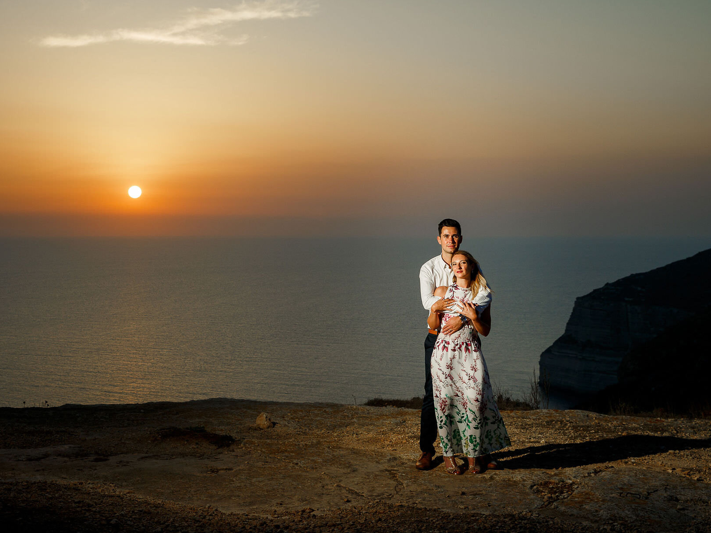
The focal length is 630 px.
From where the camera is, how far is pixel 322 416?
9.69 metres

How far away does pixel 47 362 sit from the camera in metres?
68.6

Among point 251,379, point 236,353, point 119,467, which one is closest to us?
point 119,467

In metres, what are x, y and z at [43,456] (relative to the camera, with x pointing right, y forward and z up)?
(-3.40, 6.97, -2.08)

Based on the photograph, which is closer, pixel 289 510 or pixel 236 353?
pixel 289 510

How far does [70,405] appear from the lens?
1138 centimetres

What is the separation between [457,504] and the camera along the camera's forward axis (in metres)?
5.19

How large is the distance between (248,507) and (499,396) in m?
9.65

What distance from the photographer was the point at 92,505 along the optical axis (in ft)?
17.2

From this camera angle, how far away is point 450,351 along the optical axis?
5735 mm

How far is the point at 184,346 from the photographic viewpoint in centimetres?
7655

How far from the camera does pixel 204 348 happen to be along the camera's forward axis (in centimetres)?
7624

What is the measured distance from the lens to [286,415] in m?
9.79

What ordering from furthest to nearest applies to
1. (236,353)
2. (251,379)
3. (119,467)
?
(236,353) > (251,379) > (119,467)

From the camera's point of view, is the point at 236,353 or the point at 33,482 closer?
the point at 33,482

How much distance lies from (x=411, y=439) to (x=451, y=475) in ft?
6.27

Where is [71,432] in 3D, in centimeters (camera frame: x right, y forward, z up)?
(-375, 841, -220)

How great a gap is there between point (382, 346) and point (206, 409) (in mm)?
66766

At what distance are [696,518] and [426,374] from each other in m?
2.47

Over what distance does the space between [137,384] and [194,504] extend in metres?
58.4

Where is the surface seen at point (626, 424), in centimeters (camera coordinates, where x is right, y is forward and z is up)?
(377, 862, -220)

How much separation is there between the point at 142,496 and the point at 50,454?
2120 mm
